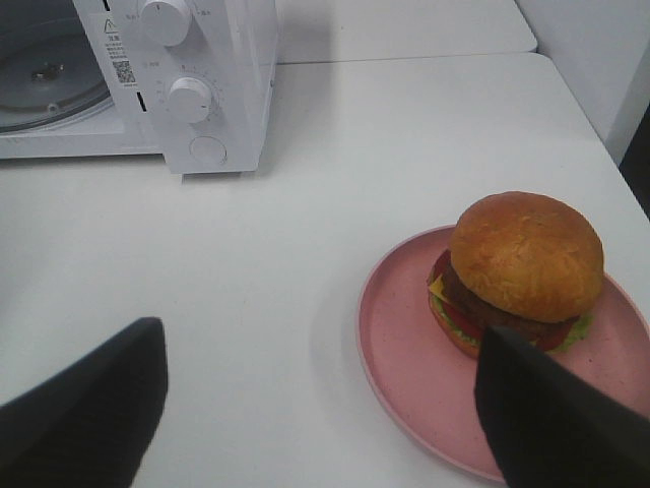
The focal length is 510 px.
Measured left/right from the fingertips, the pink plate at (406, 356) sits 6 centimetres to the right.
